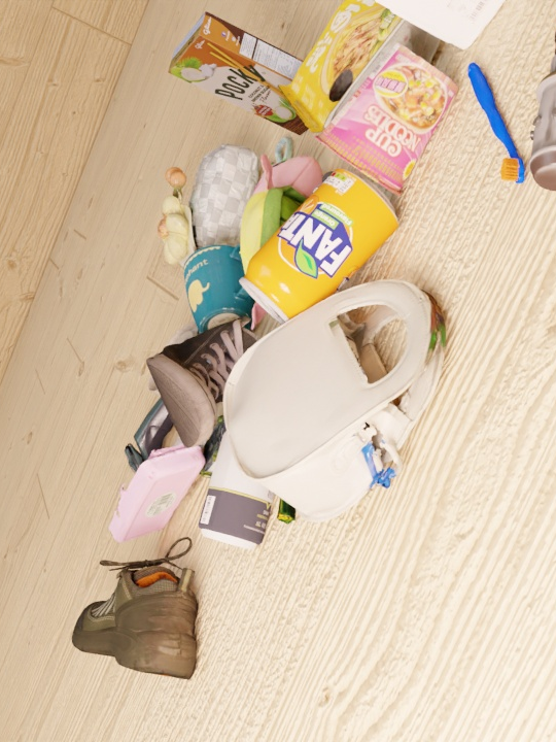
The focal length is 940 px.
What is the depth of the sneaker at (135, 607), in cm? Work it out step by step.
Edge pixels: (181, 537), (181, 678)
Physical span parallel to the image plane ~ 15.4 cm
Span in pixels = 678 - 537 = 141 px
Depth = focal length * physical span / span in pixels = 940 * 15.4 / 141 = 102.7 cm
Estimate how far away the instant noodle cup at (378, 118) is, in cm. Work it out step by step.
Edge pixels: (431, 64), (356, 168)
Physical span parallel to the image plane ~ 11.8 cm
Span in pixels = sqrt((431 - 356)**2 + (168 - 64)**2) = 128 px
Depth = focal length * physical span / span in pixels = 940 * 11.8 / 128 = 86.7 cm
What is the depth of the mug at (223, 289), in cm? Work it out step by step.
Edge pixels: (205, 247), (225, 322)
Physical span parallel to the image plane ~ 9.3 cm
Span in pixels = sqrt((225 - 205)**2 + (322 - 247)**2) = 78 px
Depth = focal length * physical span / span in pixels = 940 * 9.3 / 78 = 112.1 cm
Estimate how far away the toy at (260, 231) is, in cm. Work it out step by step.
Edge pixels: (306, 155), (254, 330)
Physical span parallel to the image plane ~ 19.5 cm
Span in pixels = sqrt((306 - 254)**2 + (330 - 155)**2) = 183 px
Depth = focal length * physical span / span in pixels = 940 * 19.5 / 183 = 100.2 cm
